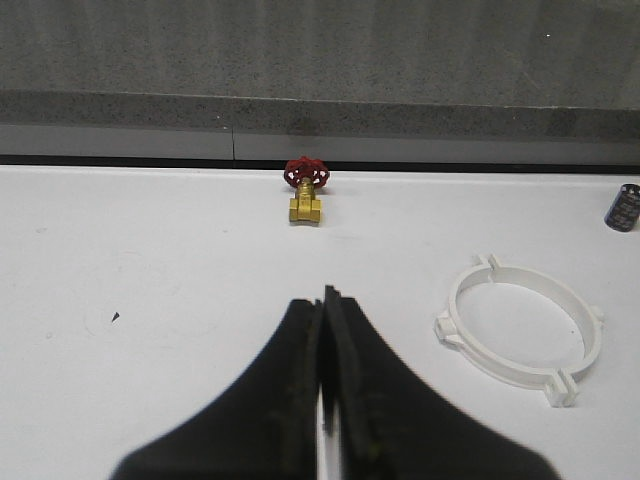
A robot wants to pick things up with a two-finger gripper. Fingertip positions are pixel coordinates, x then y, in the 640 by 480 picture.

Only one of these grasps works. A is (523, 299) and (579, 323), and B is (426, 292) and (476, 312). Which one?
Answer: B

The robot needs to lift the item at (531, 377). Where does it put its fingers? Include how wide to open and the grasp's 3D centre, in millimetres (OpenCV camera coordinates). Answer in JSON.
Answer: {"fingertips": [[439, 286], [470, 300]], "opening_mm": 30, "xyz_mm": [126, 71, 461]}

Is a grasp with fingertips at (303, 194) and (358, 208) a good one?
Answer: No

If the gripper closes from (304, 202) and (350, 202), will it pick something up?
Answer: No

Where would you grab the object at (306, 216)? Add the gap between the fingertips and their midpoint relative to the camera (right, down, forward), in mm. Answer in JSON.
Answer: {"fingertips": [[281, 199], [335, 213]], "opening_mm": 65, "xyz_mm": [-14, -13, 549]}

